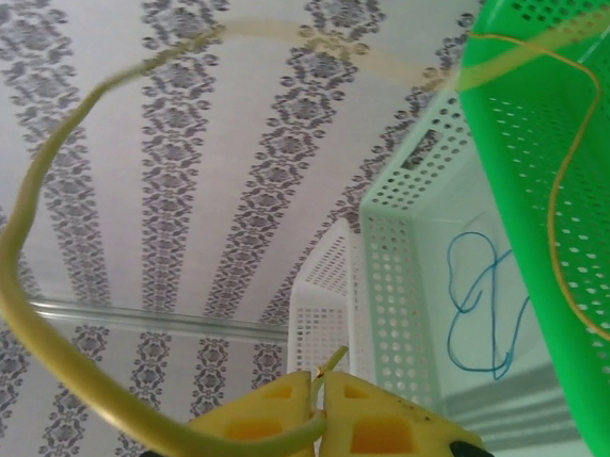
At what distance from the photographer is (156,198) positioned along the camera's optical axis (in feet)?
2.00

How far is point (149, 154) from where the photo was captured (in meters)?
0.53

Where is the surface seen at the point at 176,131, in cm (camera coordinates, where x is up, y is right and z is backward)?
(11.4, -15.1, -49.9)

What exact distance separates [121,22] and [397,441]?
0.43 metres

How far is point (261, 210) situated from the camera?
2.069ft

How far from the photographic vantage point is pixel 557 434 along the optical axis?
1.035 feet

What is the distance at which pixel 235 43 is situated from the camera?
15.73 inches

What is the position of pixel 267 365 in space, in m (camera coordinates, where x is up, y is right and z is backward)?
(-0.335, -0.092, -1.017)

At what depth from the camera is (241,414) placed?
2.83 inches

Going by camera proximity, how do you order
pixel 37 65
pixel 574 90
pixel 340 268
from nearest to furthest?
pixel 574 90, pixel 37 65, pixel 340 268

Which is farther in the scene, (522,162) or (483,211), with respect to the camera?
(483,211)

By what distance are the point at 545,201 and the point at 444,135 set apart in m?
0.20

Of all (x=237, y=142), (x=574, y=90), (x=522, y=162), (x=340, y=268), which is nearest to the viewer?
(x=522, y=162)

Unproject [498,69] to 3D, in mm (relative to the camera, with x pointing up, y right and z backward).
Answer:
(134, 163, -349)

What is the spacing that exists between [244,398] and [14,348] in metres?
1.01

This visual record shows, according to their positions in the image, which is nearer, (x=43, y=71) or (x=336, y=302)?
(x=43, y=71)

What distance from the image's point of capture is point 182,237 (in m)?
0.70

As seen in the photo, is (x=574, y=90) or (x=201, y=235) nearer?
(x=574, y=90)

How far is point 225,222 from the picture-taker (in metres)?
0.66

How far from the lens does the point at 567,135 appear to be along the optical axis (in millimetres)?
324

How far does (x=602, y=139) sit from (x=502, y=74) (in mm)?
93

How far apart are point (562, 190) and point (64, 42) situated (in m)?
0.45

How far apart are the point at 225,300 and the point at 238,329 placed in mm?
130
